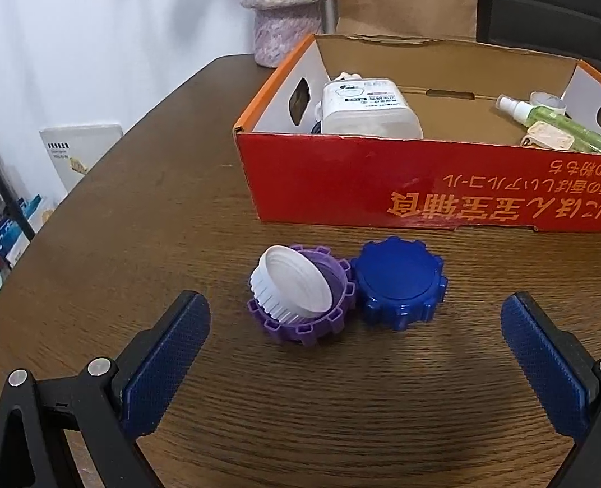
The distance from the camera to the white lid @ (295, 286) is 6.3 in.
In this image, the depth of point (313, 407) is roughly 5.8 in.
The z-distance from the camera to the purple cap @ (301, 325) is 6.0 in.
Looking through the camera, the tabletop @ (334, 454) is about 5.1 in away.
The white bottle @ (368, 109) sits 8.1 in from the camera.
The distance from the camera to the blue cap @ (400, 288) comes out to 6.5 in.
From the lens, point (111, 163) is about 12.5 in away.
